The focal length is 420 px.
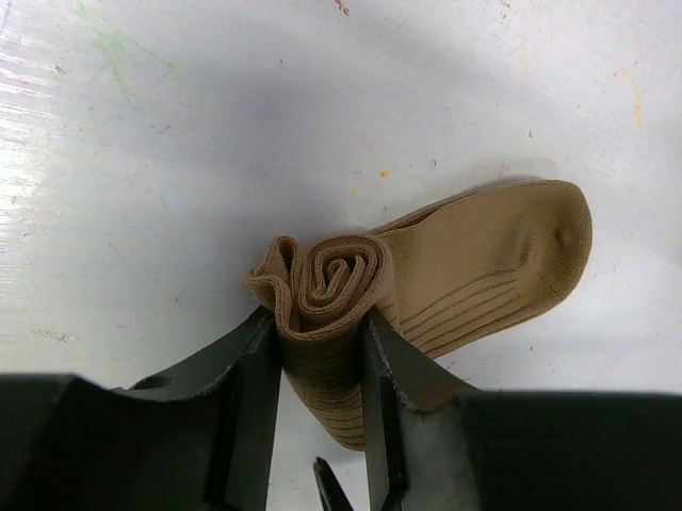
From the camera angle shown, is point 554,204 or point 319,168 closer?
point 319,168

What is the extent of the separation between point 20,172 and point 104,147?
21 mm

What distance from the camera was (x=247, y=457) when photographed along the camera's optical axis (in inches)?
3.65

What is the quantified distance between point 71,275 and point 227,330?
0.053 metres

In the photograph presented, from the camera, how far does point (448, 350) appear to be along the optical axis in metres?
0.199

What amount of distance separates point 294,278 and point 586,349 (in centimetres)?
23.2

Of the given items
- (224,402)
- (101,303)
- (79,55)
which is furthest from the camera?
(101,303)

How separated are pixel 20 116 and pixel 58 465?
0.099m

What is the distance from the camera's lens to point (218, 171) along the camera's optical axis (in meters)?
0.127

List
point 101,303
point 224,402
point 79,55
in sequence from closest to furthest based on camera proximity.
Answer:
1. point 224,402
2. point 79,55
3. point 101,303

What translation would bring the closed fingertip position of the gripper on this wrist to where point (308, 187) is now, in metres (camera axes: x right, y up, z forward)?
(-0.005, 0.042, -0.007)

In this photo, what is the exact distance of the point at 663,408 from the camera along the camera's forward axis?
3.3 centimetres

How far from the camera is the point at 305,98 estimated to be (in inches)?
5.07

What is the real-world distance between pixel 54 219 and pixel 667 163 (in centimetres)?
28.5

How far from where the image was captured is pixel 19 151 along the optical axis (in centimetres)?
10.4

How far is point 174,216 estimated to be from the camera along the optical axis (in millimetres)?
127

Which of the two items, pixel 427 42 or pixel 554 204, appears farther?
pixel 554 204

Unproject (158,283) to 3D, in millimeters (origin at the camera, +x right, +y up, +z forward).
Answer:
(-58, -8, 134)

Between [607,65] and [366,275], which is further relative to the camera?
[607,65]

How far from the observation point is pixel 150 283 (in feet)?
0.435

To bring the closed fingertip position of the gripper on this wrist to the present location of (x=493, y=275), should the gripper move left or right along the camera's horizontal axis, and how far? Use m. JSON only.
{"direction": "right", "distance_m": 0.076}

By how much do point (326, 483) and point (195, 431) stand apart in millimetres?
110

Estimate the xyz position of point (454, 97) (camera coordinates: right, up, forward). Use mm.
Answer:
(42, 59, 151)

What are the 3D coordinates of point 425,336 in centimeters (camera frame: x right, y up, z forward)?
(3.9, -3.6, 18.9)

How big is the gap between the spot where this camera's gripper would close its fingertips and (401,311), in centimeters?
4.1

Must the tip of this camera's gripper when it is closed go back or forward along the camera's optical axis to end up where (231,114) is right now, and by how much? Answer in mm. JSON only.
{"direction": "back", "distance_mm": 28}

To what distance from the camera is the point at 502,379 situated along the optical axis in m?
0.247
